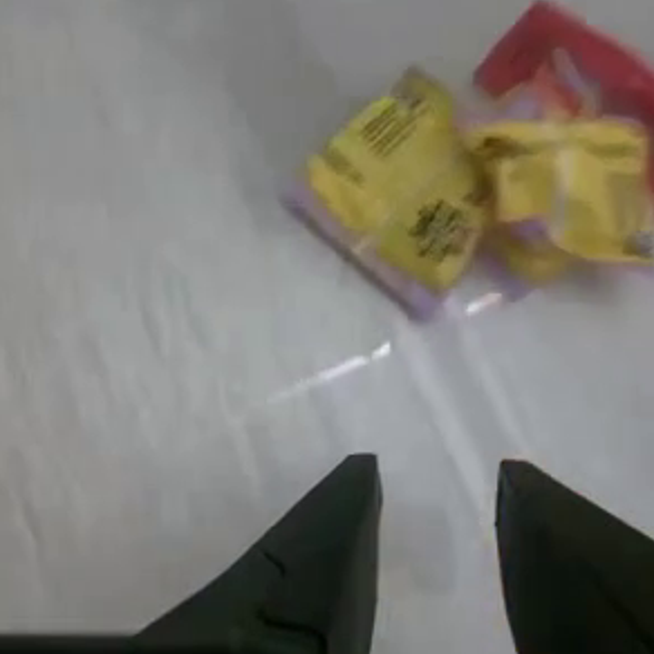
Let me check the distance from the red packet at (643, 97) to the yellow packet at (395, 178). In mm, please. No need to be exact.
119
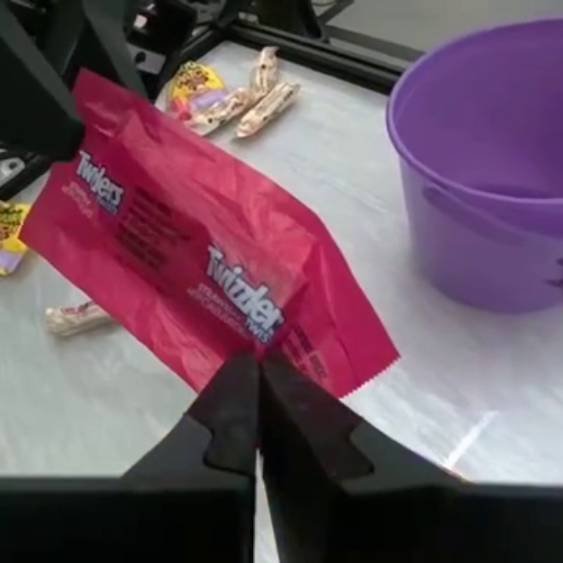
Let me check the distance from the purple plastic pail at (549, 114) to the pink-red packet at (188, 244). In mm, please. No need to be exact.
311
